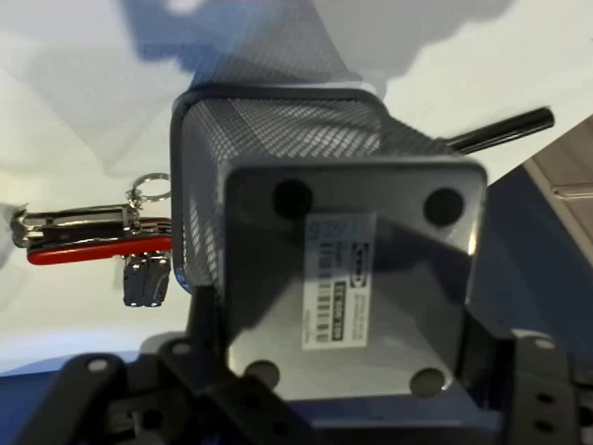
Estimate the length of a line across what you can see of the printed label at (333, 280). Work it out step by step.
Actual size ≈ 1.8 cm
Edges: (305, 280), (371, 282)
Size in pixels = √((371 − 305)² + (282 − 280)²) = 66 px
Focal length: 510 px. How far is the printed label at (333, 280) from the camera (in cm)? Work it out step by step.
Depth = focal length × actual size / size in pixels = 510 × 1.8 / 66 = 13.9 cm
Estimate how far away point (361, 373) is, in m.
0.142
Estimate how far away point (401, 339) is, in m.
0.140
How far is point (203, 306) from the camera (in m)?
0.142
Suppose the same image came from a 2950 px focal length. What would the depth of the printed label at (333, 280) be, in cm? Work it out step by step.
Depth = focal length × actual size / size in pixels = 2950 × 1.8 / 66 = 80.5 cm
